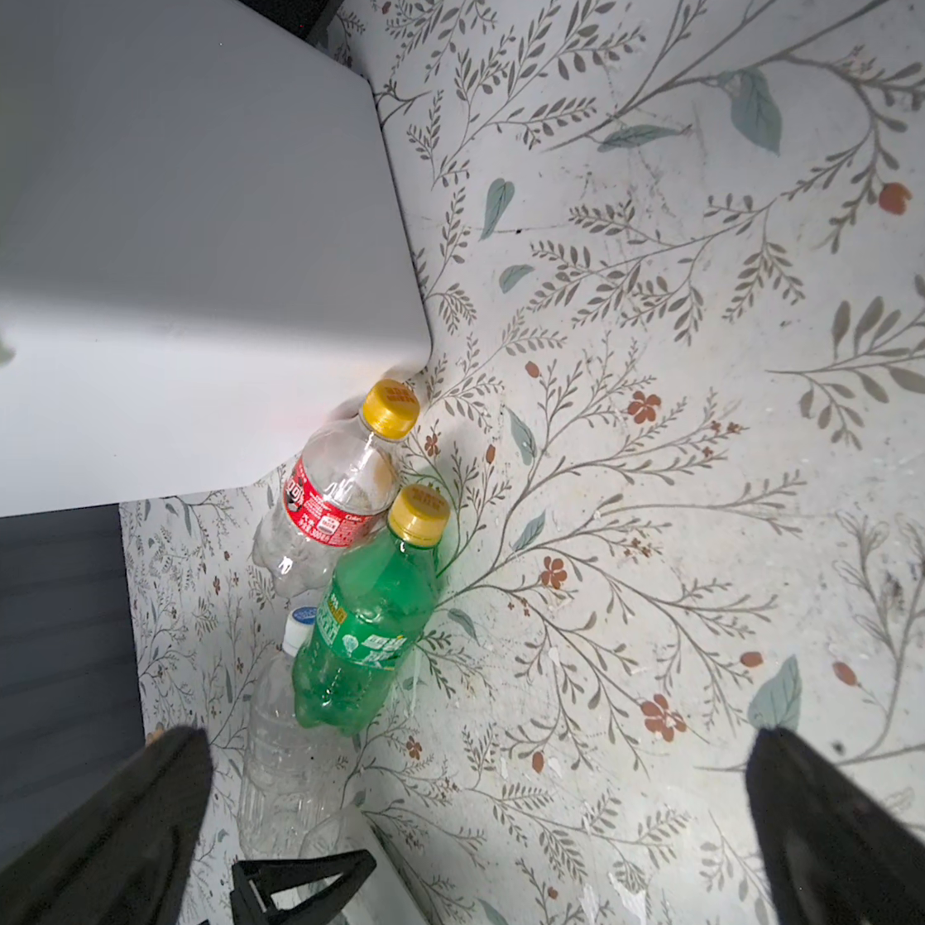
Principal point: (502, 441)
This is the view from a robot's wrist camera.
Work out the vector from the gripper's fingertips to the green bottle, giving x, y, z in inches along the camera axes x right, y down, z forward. -2.2, 1.4, 7.8
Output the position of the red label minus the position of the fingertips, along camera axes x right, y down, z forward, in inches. -3.3, -0.1, 9.1
